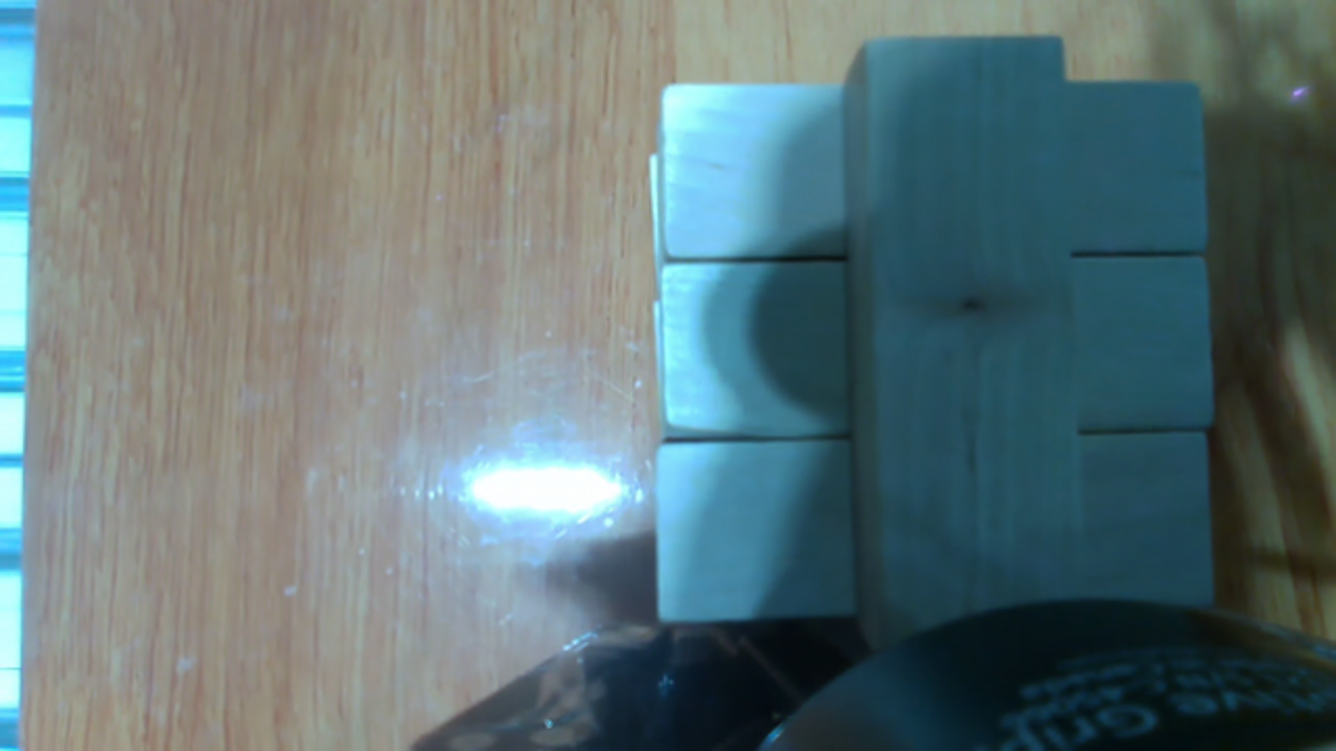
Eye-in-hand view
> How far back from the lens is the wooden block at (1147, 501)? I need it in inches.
5.0 inches
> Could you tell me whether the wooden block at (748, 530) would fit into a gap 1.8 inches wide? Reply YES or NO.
YES
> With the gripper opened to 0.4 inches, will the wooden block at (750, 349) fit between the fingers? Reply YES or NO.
NO
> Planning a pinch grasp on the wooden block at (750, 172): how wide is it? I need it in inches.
1.0 inches
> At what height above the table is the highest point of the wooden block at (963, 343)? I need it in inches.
5.1 inches
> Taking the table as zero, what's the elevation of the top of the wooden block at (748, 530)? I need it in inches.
4.6 inches
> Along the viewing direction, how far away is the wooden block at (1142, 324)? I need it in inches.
5.1 inches
